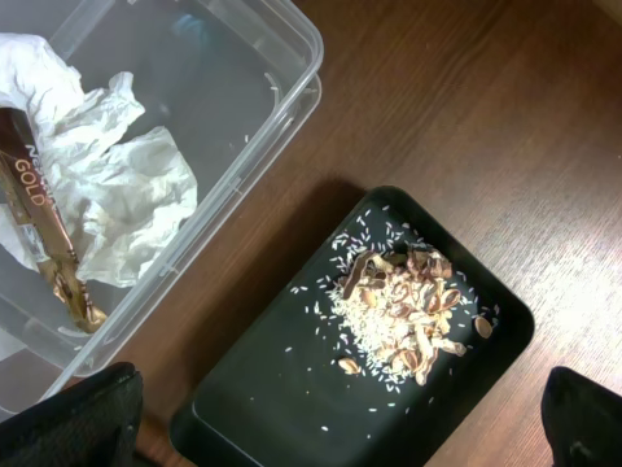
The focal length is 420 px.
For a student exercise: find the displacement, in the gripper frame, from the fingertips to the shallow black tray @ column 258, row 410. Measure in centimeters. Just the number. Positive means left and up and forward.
[7.3, -22.4, 19.8]
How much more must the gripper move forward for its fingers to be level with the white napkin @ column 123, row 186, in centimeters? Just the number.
23.7
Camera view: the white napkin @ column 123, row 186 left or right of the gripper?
left
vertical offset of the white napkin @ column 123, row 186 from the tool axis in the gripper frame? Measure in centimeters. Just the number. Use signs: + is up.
-3.1
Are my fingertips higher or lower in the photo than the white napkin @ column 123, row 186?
lower
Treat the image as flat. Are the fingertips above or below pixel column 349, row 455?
above
